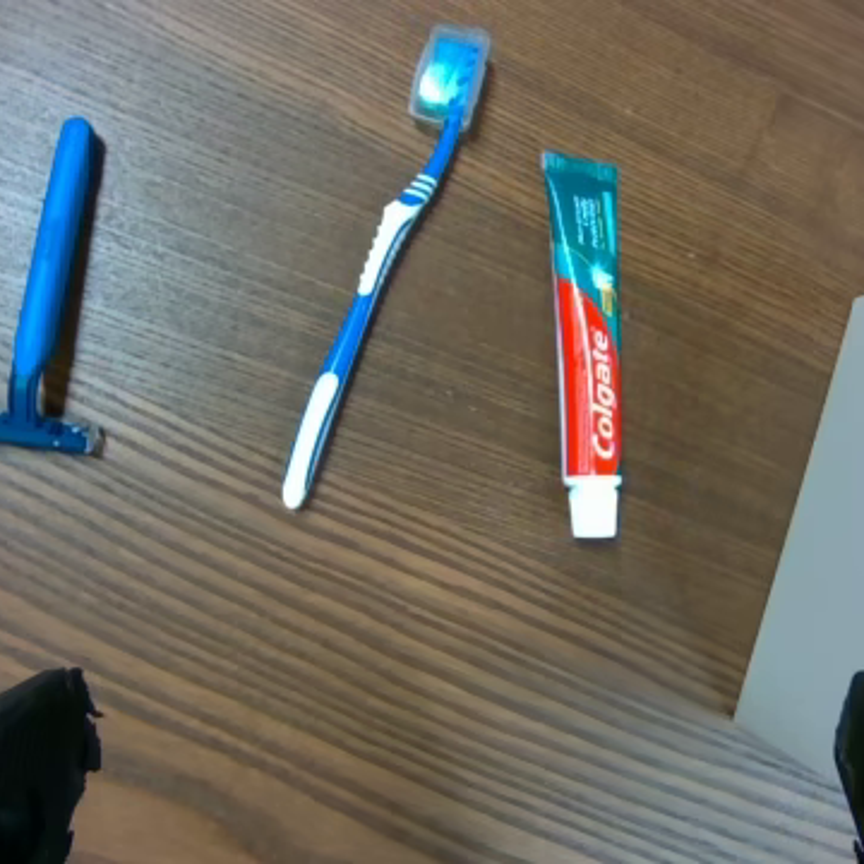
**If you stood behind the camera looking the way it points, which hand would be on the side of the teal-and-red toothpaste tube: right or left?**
Right.

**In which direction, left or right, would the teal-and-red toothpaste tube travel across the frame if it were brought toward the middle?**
Left.

